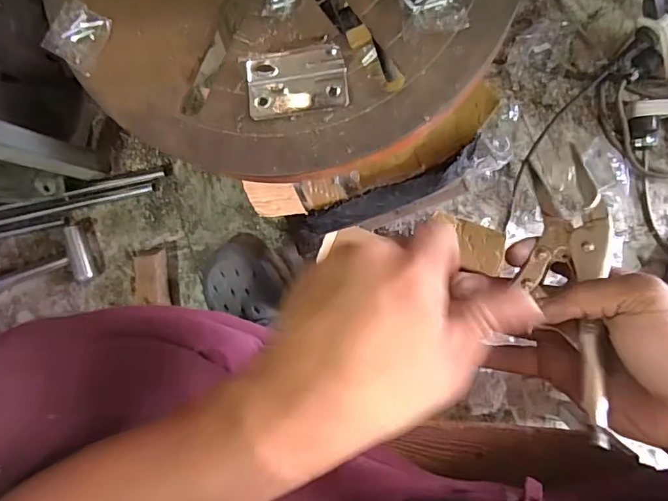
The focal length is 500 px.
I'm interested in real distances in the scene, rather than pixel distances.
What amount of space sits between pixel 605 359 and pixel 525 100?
59.6cm

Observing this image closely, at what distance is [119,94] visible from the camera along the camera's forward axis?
31.3cm

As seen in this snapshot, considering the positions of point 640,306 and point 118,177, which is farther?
point 118,177

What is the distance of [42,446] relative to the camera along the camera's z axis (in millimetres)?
324

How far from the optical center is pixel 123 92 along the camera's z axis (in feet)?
1.027

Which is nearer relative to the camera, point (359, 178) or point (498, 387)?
point (359, 178)

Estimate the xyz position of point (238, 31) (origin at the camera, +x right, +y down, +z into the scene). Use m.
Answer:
(-0.058, -0.133, 0.301)

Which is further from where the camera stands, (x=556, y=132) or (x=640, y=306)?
(x=556, y=132)

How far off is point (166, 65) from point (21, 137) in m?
0.490

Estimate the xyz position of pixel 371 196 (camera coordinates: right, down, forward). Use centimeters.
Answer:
(4.9, -7.0, 63.6)

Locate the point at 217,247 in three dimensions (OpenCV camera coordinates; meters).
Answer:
(-0.202, -0.006, 0.873)

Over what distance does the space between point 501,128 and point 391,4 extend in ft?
1.842

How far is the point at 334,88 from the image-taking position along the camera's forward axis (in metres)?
0.293

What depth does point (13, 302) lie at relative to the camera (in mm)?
921

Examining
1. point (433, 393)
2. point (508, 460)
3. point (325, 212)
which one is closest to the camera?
point (433, 393)

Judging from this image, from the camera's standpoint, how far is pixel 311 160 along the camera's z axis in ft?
0.972

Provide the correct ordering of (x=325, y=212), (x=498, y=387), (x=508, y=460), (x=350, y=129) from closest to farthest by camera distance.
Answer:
(x=350, y=129) → (x=508, y=460) → (x=325, y=212) → (x=498, y=387)

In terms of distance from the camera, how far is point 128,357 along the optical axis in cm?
36.8

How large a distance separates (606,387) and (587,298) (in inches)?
2.16

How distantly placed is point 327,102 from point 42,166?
61.0 cm

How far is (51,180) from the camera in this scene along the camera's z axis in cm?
84.1

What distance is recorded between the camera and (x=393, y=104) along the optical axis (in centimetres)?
28.7

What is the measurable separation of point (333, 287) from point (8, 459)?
0.240 metres
